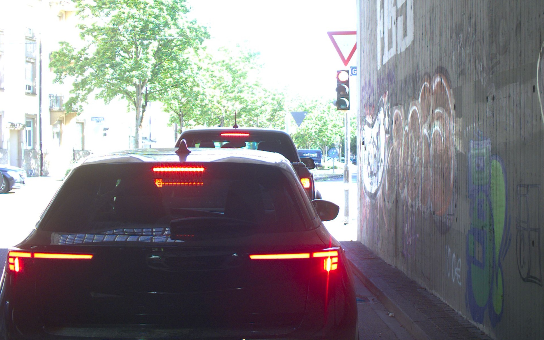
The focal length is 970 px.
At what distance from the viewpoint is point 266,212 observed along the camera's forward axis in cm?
461

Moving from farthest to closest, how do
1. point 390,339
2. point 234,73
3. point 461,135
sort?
point 234,73, point 461,135, point 390,339

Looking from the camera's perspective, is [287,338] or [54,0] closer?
[287,338]

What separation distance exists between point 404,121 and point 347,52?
801 cm

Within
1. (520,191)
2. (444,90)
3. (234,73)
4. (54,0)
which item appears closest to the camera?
(520,191)

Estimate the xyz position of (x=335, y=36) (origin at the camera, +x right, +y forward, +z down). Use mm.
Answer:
(1297, 19329, -2582)

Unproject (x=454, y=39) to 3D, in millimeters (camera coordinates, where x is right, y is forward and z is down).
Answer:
(1705, 9007, -1173)

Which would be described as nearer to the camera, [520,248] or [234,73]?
[520,248]

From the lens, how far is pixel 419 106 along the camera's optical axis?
1090cm

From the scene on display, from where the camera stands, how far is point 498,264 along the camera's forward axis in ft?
24.0

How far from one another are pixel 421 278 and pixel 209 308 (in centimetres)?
682

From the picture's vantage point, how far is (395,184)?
12.7 metres

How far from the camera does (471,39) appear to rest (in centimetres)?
825

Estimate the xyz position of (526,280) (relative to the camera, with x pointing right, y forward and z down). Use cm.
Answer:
(176, 669, 78)

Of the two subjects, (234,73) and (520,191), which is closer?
(520,191)

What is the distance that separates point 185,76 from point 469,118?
174ft

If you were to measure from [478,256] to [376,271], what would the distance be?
4.04 metres

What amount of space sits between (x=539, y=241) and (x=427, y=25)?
4457 mm

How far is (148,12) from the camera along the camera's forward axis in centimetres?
5525

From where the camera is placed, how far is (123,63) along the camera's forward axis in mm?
54305

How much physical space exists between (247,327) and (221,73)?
62647 millimetres

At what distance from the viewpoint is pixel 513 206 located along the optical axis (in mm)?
6918

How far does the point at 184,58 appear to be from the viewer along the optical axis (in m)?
56.5
